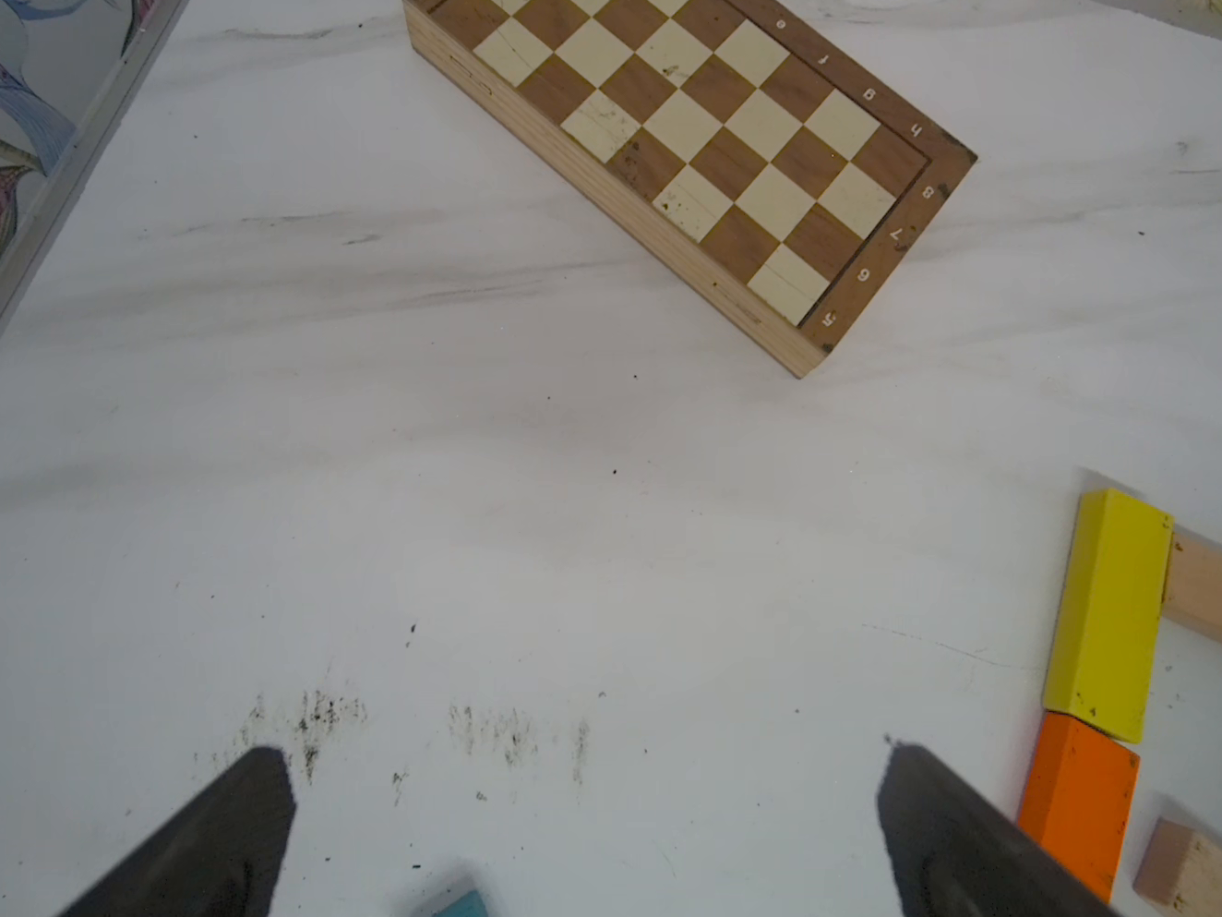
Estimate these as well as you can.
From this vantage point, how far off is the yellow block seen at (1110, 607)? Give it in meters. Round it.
~0.25 meters.
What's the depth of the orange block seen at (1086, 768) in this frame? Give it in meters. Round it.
~0.23 meters.
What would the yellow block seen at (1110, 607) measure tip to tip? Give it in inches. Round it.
~3 inches.
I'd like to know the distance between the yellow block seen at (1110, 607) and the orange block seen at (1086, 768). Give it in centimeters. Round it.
~6 centimeters.
